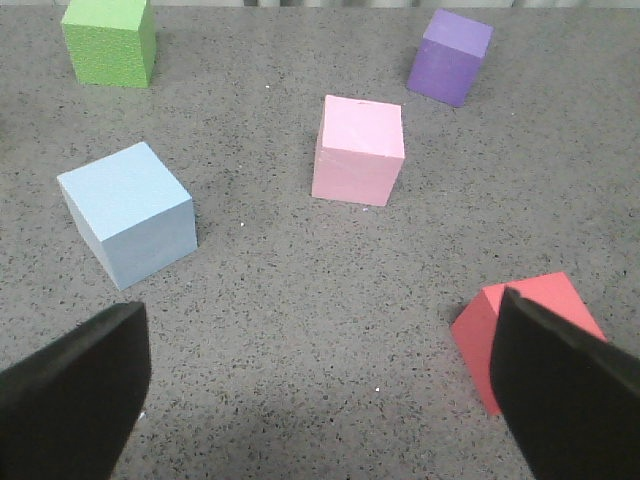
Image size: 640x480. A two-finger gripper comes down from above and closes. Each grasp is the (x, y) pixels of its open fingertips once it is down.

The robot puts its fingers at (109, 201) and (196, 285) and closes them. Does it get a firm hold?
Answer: No

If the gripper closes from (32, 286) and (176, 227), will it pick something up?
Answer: No

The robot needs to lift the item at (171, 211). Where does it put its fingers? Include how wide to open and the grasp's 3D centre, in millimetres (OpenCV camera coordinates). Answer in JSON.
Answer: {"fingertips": [[60, 223], [203, 218]], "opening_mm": 90, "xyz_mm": [-125, 2, 331]}

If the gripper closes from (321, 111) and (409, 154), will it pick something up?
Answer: Yes

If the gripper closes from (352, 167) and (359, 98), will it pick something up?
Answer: No

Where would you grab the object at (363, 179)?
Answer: [[307, 167], [402, 169]]

